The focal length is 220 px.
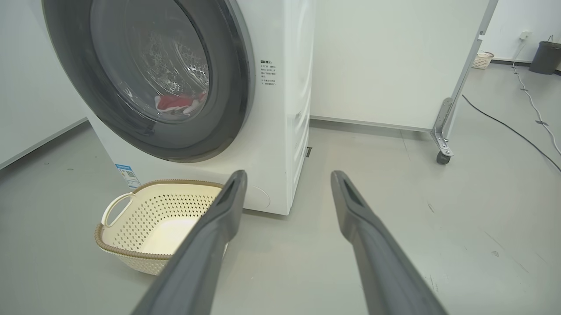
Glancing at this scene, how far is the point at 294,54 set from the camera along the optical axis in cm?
44.5

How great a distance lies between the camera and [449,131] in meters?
1.02

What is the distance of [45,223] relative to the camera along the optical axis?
707mm

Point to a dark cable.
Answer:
[510, 128]

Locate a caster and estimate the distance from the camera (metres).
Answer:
(444, 158), 0.921 metres

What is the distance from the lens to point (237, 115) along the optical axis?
17.60 inches

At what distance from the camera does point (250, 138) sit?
533mm

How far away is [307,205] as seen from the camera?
0.77 meters

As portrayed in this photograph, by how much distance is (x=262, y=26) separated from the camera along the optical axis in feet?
1.24

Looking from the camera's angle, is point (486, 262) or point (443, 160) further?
point (443, 160)

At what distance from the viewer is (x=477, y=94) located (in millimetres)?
1614

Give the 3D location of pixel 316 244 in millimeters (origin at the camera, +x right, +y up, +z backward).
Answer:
(109, -214, -648)

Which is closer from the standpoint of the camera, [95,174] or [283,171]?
[283,171]

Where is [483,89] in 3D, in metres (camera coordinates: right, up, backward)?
(1.652, 0.673, -1.699)

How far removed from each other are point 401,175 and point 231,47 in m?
0.81

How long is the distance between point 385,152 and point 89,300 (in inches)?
46.48

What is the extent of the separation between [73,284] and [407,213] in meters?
1.01

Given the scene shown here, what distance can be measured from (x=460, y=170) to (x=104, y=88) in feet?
4.21

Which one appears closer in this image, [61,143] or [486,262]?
[486,262]
